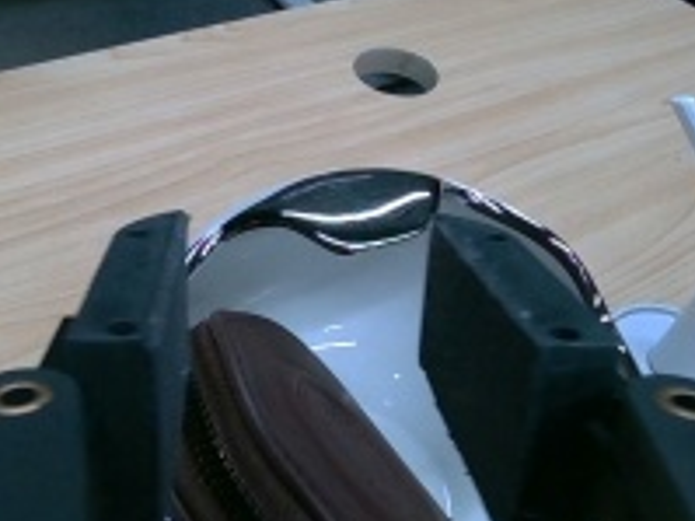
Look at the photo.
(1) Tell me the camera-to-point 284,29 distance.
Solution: About 0.466 metres.
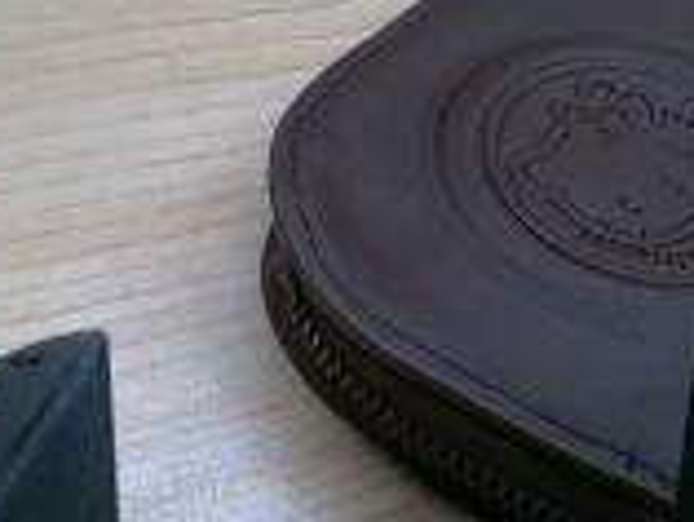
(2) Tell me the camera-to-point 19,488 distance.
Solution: About 0.070 metres.
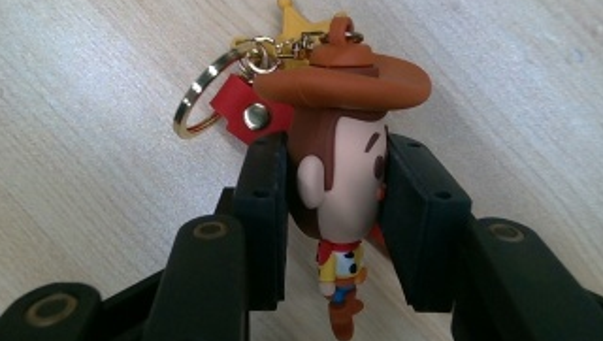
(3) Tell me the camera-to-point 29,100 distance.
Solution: About 0.122 metres.
